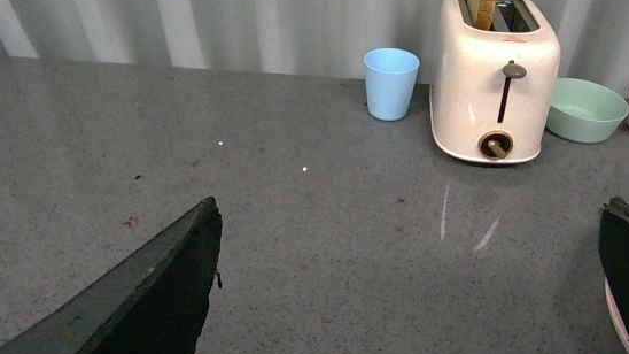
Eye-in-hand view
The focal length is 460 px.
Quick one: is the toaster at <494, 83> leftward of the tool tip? no
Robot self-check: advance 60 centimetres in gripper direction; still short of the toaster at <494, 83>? no
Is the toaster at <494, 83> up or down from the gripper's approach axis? down
